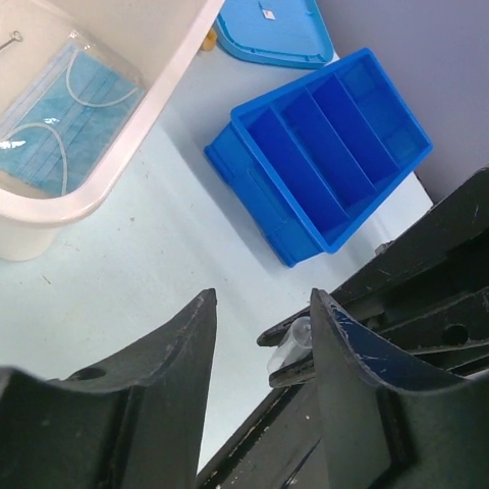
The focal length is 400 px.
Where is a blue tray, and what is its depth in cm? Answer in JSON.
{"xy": [315, 152], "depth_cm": 59.9}
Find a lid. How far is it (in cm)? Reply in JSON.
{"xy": [282, 33], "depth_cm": 65.7}
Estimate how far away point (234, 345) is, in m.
0.448
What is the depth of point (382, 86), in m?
0.660
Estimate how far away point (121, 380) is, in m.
0.066
